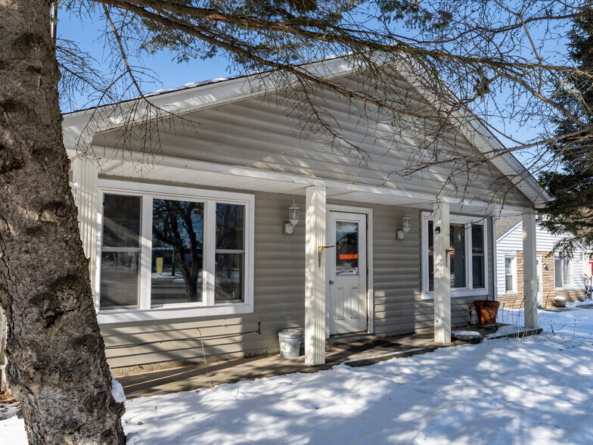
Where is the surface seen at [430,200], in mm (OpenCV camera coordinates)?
(2325, -374, 8393)

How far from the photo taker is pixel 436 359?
283 inches

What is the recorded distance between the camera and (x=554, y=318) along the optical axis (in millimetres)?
13919

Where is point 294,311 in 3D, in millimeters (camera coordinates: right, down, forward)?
(-31, 1390, 7555)

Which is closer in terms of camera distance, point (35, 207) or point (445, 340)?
point (35, 207)

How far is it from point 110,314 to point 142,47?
3.27 m

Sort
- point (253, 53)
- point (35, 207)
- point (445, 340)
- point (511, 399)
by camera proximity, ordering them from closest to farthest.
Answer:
point (35, 207) → point (253, 53) → point (511, 399) → point (445, 340)

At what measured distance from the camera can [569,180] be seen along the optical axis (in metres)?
9.32

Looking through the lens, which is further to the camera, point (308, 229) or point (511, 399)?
point (308, 229)

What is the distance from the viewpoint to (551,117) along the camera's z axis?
4.75m

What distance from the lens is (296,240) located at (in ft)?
25.0

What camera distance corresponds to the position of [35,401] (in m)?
2.09

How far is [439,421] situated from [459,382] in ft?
5.22

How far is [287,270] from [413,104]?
136 inches

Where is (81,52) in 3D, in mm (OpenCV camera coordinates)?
(-1604, -1265, 3580)

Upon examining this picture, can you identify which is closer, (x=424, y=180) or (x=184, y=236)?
(x=184, y=236)

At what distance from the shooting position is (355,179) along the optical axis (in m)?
7.18

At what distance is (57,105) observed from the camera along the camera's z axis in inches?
91.1

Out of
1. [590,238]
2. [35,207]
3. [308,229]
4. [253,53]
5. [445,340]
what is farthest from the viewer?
[590,238]

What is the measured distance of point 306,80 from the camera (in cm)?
386

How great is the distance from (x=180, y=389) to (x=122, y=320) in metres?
1.20

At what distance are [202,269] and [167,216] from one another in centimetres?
88

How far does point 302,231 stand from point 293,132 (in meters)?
1.79
